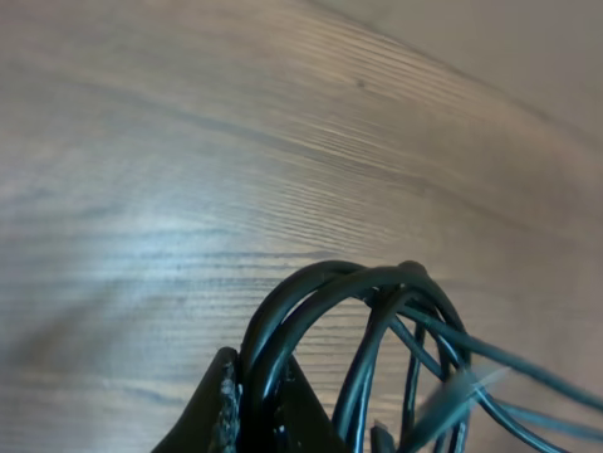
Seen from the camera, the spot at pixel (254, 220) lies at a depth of 34.4 cm.
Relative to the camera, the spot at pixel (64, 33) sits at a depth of 29.2 cm.
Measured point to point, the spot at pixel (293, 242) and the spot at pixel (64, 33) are 24.4 cm apart.
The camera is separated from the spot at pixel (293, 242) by 35.9 cm.
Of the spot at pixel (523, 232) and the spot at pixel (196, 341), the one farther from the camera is the spot at pixel (523, 232).
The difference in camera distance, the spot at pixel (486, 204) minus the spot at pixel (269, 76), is 12.2 cm.
